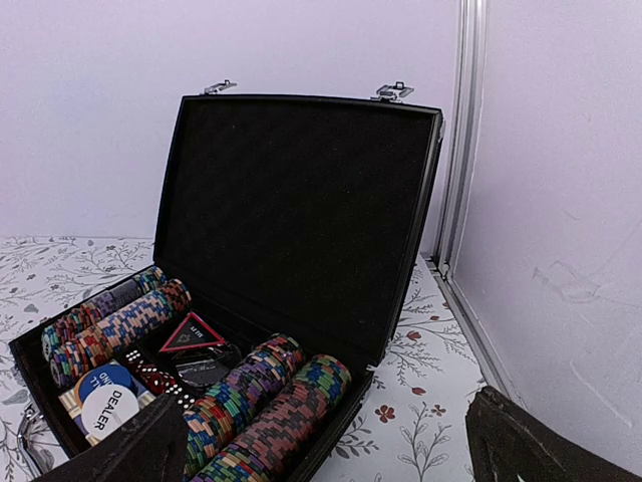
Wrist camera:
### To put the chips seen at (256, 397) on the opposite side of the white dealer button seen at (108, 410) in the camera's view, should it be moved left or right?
Left.

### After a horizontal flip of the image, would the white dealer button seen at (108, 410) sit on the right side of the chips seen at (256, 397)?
Yes.

